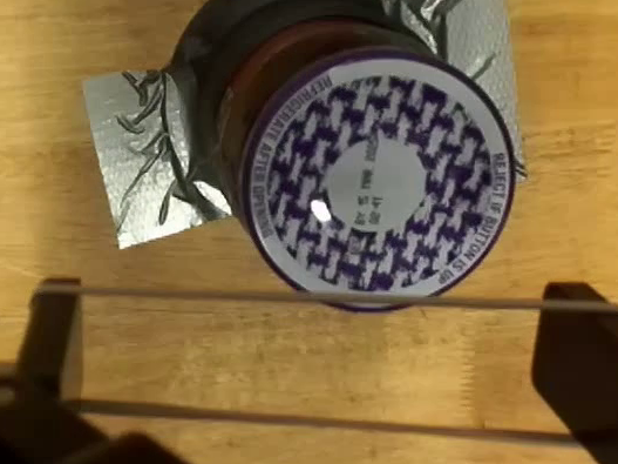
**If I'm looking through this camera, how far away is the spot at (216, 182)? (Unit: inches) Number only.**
13.4

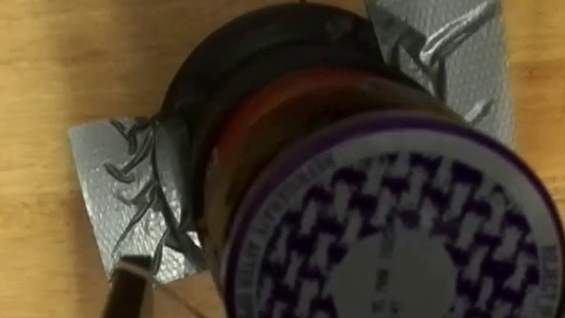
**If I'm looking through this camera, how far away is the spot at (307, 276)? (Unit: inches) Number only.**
5.6

